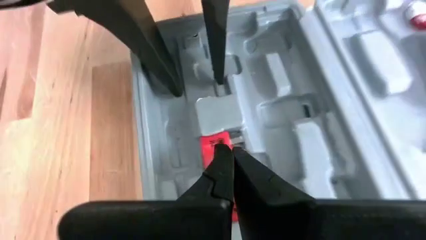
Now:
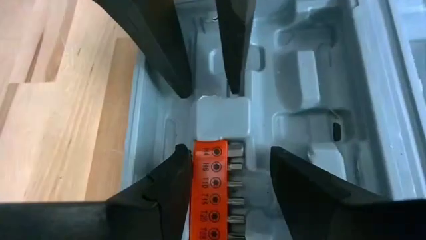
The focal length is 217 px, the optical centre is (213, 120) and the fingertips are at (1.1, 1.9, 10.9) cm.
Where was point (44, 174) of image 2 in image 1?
[36, 211]
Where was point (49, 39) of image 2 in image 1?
[15, 76]
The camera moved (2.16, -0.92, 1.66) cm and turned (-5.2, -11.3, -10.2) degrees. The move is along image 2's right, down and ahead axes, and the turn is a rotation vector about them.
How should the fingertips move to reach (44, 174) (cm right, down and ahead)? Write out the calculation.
Match in image 1: (36, 211)
Lens distortion: small
Corrected for the turn = (36, 211) rotated by (5.2, 11.3, 10.2) degrees = (92, 155)
Disparity in x = 92 − 44 = 48 px
Pixels from centre = 92 − 213 = -121 px
Depth = (focal length × move right − pixels from centre × move ahead) / disparity = (217 × 2.16 − (-121) × 1.66) / 48 = (468.72 − (-200.86)) / 48 = 669.58 / 48 = 13.9 cm
Right of the camera ≈ -11.0 cm
Down from the camera ≈ 3.5 cm
From the fingertips = (right, down, depth) − fingertips = (-11.0, 3.5, 13.9) − (1.1, 1.9, 10.9) = (-12.1, 1.6, 3.0) cm
Would closing now pinch that exact spot? no
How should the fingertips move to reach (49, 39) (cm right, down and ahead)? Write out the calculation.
Match in image 1: (15, 76)
Lens distortion: small
Corrected for the turn = (15, 76) rotated by (5.2, 11.3, 10.2) degrees = (89, 35)
Disparity in x = 89 − 49 = 40 px
Pixels from centre = 89 − 213 = -124 px
Depth = (focal length × move right − pixels from centre × move ahead) / disparity = (217 × 2.16 − (-124) × 1.66) / 40 = (468.72 − (-205.84)) / 40 = 674.56 / 40 = 16.9 cm
Right of the camera ≈ -12.9 cm
Down from the camera ≈ -6.5 cm
From the fingertips = (right, down, depth) − fingertips = (-12.9, -6.5, 16.9) − (1.1, 1.9, 10.9) = (-14.0, -8.4, 6.0) cm
Would closing now pinch that exact spot? no
